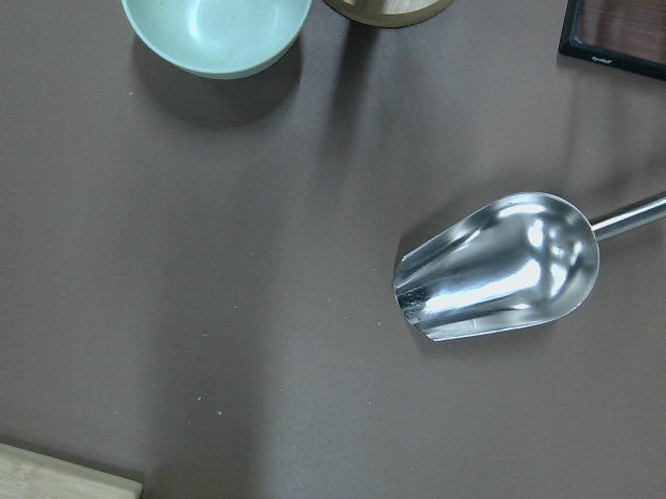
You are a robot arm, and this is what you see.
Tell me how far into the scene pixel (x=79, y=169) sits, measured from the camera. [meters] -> I'd estimate 0.377 m.
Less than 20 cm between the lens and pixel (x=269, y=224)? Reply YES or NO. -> NO
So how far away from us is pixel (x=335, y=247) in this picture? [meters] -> Around 0.384 m.
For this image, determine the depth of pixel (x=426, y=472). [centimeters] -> The camera is 38.0 cm from pixel (x=426, y=472).
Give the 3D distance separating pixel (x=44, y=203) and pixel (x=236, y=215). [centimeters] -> They're about 14.9 cm apart.
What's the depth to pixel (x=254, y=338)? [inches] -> Maybe 14.9 in.
